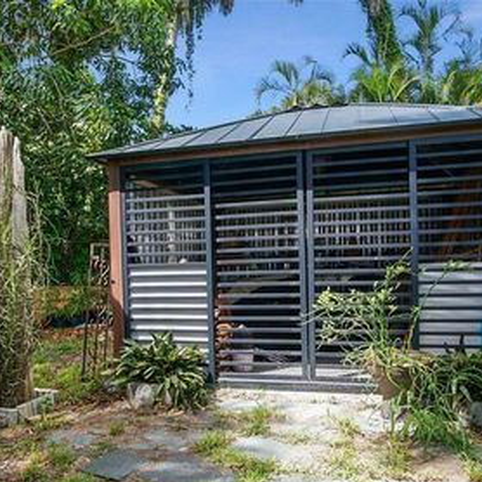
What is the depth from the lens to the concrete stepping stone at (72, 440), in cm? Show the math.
Edges: (52, 432), (93, 443)
Actual size across the view ≈ 28.7 cm
Size in the image = √((93 − 52)² + (443 − 432)²) = 42 px
Focal length ≈ 510 px
Depth = focal length × actual size ÷ size in the image = 510 × 28.7 ÷ 42 = 348.5 cm
